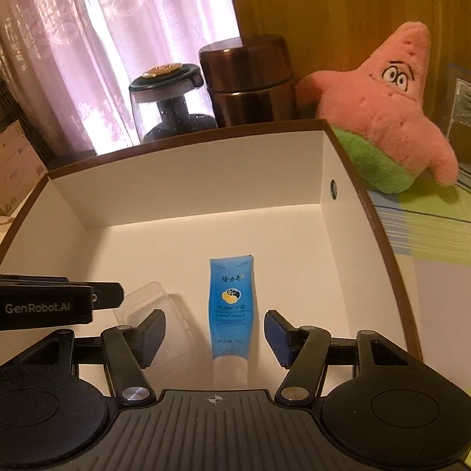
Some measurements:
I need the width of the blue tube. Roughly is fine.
4 centimeters.
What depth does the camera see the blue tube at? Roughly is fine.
25 centimeters.
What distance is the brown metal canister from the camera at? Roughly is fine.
26 centimeters.
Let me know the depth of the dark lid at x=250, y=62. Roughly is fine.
24 centimeters.
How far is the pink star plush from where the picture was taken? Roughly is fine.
23 centimeters.
